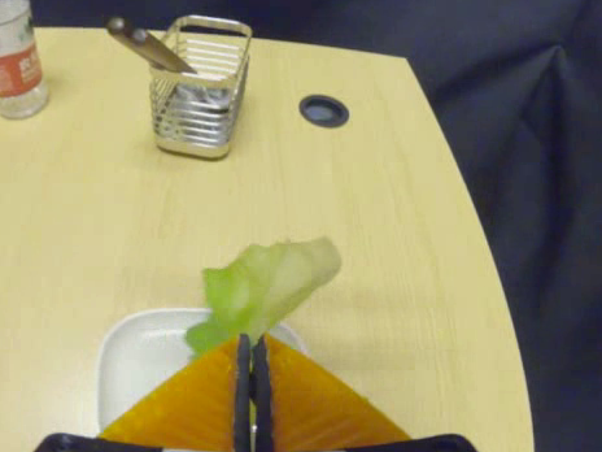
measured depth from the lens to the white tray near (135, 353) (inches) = 9.7
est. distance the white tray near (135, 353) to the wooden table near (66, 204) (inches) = 6.0
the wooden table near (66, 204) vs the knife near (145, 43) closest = knife
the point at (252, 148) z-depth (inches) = 15.0
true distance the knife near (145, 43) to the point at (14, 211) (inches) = 7.7
